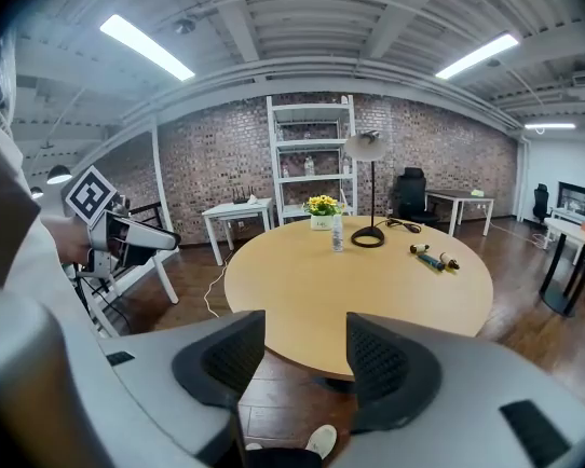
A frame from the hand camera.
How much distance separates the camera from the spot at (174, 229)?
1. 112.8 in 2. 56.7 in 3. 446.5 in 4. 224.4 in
1
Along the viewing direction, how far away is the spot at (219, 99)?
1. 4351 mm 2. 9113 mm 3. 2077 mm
3
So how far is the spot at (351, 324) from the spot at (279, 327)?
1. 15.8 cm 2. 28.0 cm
2
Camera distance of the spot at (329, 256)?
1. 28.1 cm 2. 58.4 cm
2
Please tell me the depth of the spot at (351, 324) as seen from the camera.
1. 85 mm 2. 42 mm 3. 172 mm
1
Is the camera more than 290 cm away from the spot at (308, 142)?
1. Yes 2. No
2
